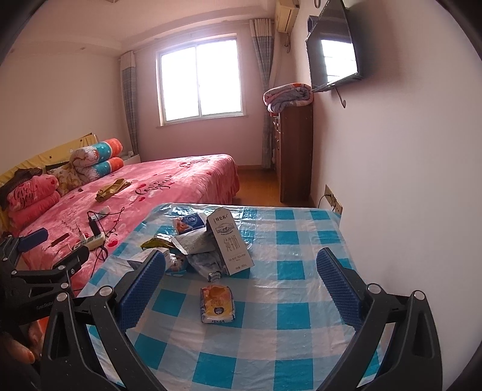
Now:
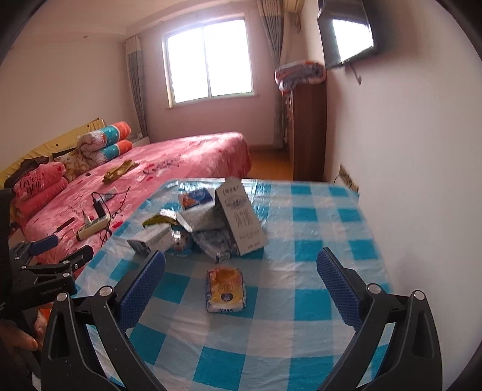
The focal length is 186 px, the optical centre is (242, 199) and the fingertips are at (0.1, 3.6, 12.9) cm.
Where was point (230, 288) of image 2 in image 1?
[221, 303]
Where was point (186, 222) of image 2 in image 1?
[181, 246]
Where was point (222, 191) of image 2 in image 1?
[213, 219]
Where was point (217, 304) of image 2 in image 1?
[210, 317]
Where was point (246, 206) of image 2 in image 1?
[234, 233]
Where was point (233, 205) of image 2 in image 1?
[223, 231]
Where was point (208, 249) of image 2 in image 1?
[201, 270]
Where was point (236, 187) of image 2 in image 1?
[225, 216]
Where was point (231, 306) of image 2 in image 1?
[223, 318]
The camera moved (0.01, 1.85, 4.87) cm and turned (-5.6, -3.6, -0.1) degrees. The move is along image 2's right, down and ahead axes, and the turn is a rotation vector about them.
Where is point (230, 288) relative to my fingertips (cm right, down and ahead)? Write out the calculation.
Match in image 1: (221, 303)
Lens distortion: too large to triangulate
Estimated depth ≈ 25.3 cm
Right of the camera ≈ -1.8 cm
Down from the camera ≈ 13.3 cm
Offset = (right, down, depth) - fingertips = (-1.8, 13.3, 25.3) - (0.1, 3.6, 12.9) = (-1.9, 9.7, 12.4) cm
If I closed now, would that point be between the fingertips? no
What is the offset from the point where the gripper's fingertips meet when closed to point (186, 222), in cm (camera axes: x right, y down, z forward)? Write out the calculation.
Match in image 1: (181, 246)
Lens distortion: small
Without the rotation = (181, 246) rotated by (5.6, 3.6, 0.1) degrees = (195, 226)
Disparity in x = 195 - 186 = 9 px, too small to triangulate
Estimated depth ≈ 34.5 cm
Right of the camera ≈ -10.8 cm
Down from the camera ≈ 4.5 cm
Offset = (right, down, depth) - fingertips = (-10.8, 4.5, 34.5) - (0.1, 3.6, 12.9) = (-10.9, 0.9, 21.6) cm
If I closed now, would that point be between the fingertips? no
